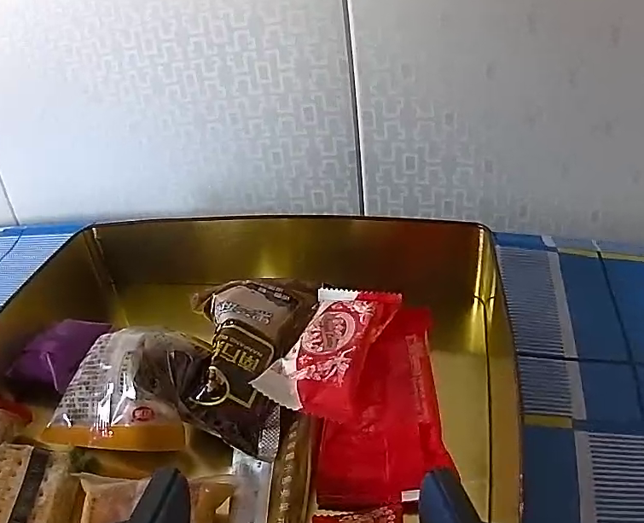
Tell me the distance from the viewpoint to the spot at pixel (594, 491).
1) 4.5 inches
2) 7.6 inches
2
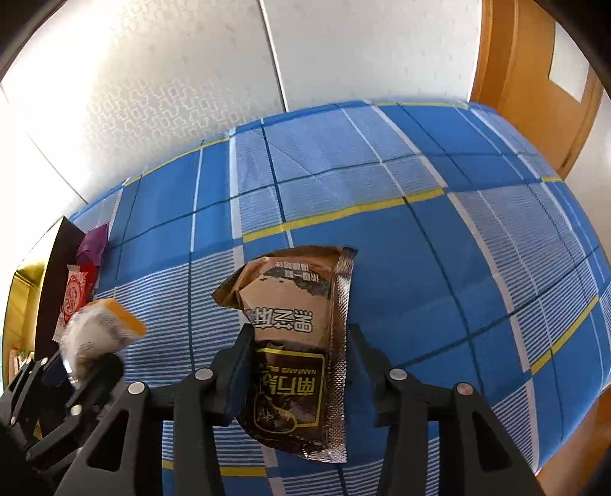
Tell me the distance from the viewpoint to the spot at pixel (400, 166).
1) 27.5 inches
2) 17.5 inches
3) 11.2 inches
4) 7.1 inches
4
